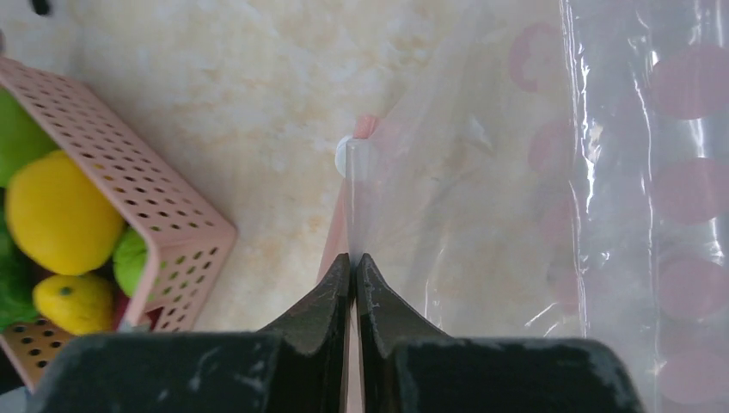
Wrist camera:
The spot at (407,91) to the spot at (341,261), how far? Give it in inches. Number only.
5.7
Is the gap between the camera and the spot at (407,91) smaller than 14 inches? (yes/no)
yes
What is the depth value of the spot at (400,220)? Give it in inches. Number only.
9.6
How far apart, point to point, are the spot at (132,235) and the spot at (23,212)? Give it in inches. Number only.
2.6
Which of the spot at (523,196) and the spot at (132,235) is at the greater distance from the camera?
spot at (132,235)
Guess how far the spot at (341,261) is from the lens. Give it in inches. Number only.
5.2
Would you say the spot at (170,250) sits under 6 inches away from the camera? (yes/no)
no
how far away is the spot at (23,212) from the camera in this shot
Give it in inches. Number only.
9.7
